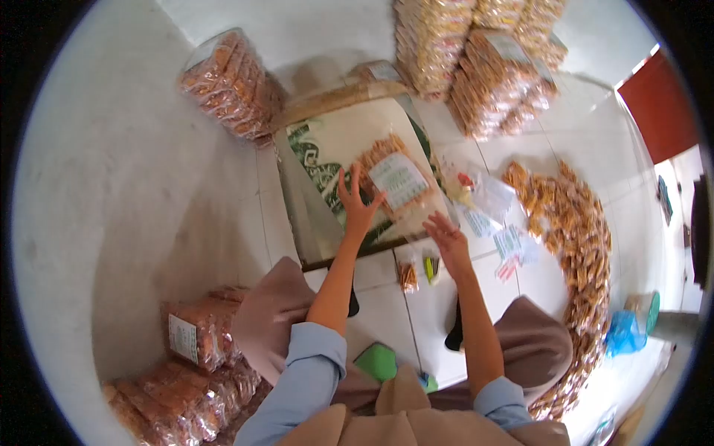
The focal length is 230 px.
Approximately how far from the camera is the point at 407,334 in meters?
0.647

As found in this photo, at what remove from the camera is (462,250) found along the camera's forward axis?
414 mm

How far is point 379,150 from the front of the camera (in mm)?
489

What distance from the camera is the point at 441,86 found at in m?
0.639

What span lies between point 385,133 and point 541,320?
22.78 inches

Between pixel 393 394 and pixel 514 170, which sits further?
pixel 514 170

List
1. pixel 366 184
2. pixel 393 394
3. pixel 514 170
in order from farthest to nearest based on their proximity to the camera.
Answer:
pixel 514 170, pixel 366 184, pixel 393 394

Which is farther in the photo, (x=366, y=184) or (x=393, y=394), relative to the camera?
(x=366, y=184)

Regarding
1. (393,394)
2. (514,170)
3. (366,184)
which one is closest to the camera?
(393,394)

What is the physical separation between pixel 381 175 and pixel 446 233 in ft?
0.597

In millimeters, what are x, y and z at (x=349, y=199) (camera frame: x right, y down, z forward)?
(-22, -65, 467)

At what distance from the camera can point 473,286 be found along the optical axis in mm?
371

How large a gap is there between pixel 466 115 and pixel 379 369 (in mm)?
789

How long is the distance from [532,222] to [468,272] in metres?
0.491

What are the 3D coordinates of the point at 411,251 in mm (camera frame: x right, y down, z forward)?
(152, 59, 672)

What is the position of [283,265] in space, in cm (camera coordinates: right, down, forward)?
(-16.0, 7.0, 45.2)

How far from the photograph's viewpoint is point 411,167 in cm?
46.6

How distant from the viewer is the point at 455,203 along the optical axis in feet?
2.238

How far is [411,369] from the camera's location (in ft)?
1.438

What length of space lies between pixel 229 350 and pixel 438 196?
60.5cm

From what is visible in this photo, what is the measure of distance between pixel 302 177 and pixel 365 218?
0.213 meters

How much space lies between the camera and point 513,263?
25.33 inches
